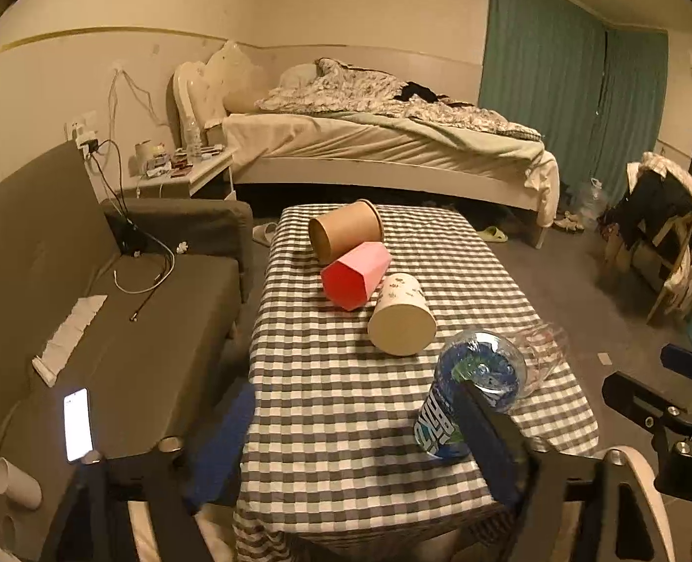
**From the camera's viewpoint, is the grey sofa at (94, 320) closer in than the point at (569, 412)? Answer in JSON.**
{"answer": false}

**Point to a bed, then give the depth in centimeters. Answer in JSON.**
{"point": [380, 133], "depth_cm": 134}

**Out of the white printed cup at (402, 314) and the point at (206, 241), which is closer in? Answer in JSON.**
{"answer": "white printed cup at (402, 314)"}

**Find a pink faceted cup and give the pixel. Answer in JSON.**
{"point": [356, 275]}

